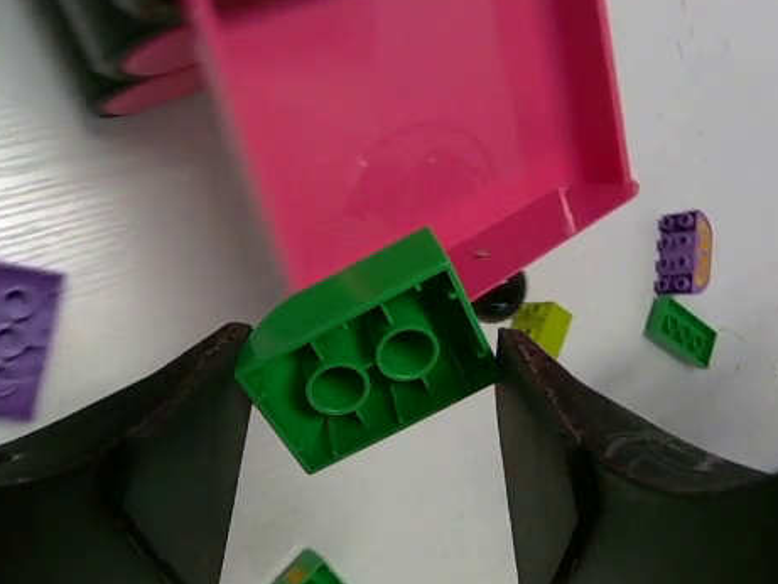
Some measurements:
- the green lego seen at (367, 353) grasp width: 4.7 centimeters
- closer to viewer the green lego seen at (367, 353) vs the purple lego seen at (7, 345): the green lego
